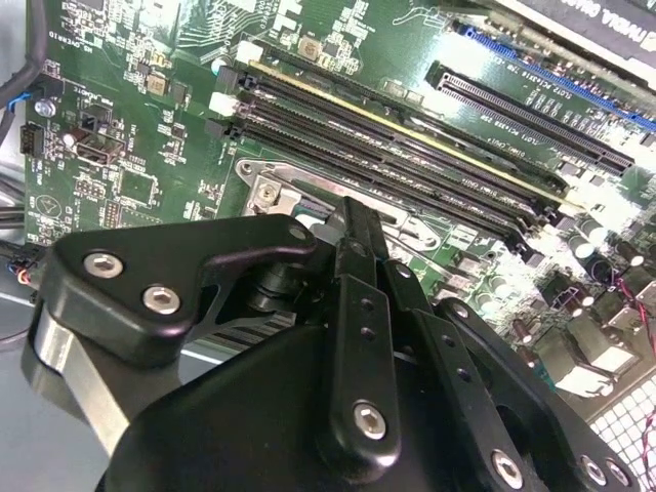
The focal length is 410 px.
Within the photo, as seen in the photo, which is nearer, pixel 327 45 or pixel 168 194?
pixel 327 45

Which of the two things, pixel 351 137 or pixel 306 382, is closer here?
pixel 306 382

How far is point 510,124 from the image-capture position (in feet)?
0.523

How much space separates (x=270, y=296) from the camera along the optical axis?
0.107 meters

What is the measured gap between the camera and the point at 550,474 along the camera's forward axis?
81 mm

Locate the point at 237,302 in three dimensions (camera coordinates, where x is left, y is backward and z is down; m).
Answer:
(0.023, -0.106, 0.015)

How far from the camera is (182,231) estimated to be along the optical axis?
0.088 metres

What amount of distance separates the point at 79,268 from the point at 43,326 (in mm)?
14

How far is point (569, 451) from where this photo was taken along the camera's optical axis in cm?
8.0

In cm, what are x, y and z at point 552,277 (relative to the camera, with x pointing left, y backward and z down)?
(-11.8, -21.0, 1.7)

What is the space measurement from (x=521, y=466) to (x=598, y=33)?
91 millimetres

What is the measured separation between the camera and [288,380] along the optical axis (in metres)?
0.072

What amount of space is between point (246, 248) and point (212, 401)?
3.9 centimetres

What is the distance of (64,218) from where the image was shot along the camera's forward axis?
20.3 centimetres

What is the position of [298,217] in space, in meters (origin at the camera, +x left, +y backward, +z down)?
(0.013, -0.187, -0.012)

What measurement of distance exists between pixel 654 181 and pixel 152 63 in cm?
22.4

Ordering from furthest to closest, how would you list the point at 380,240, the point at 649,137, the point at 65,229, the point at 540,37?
1. the point at 65,229
2. the point at 649,137
3. the point at 380,240
4. the point at 540,37

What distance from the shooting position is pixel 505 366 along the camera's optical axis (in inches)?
4.02

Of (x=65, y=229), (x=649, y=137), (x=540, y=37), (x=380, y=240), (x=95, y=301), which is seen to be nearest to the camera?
(x=95, y=301)

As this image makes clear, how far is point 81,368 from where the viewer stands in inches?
2.66

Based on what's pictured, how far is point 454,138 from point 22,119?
195 millimetres

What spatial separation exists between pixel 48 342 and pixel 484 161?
165 mm

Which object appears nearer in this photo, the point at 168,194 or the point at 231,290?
the point at 231,290
